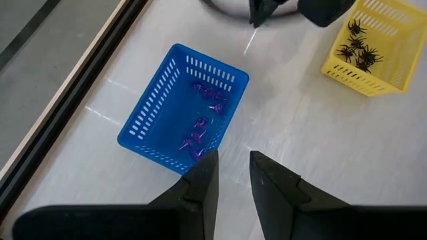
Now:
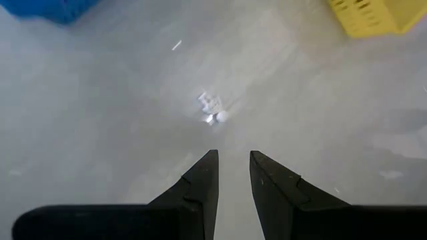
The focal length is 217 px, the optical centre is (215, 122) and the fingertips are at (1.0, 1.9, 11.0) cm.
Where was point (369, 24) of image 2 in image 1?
[378, 89]
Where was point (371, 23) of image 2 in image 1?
[379, 88]
